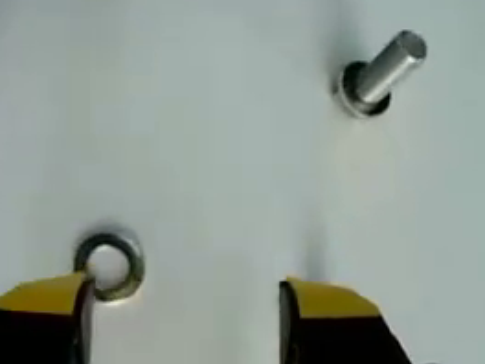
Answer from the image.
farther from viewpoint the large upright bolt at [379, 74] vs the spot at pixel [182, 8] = spot at pixel [182, 8]
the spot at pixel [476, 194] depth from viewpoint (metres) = 0.240
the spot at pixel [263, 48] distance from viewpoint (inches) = 9.0
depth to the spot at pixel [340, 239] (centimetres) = 21.5
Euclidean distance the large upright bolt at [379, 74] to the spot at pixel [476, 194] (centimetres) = 12.4
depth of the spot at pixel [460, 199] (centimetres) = 23.6
